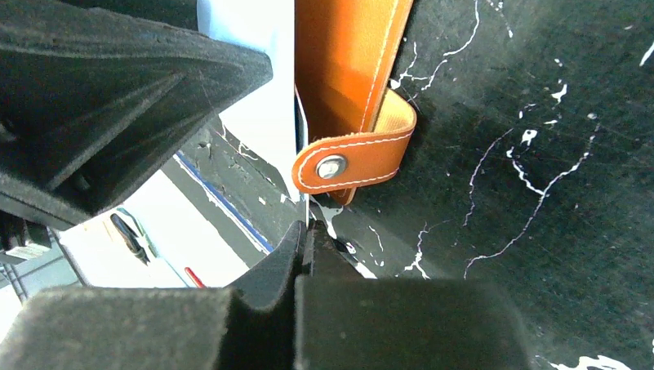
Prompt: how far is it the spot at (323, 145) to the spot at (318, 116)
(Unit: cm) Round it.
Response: 5cm

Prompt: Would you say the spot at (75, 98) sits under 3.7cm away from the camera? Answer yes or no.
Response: No

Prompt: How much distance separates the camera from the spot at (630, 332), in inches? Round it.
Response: 4in

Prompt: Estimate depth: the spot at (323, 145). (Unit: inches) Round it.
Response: 4in

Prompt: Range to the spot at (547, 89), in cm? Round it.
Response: 9cm

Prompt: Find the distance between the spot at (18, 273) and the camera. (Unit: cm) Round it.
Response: 210cm

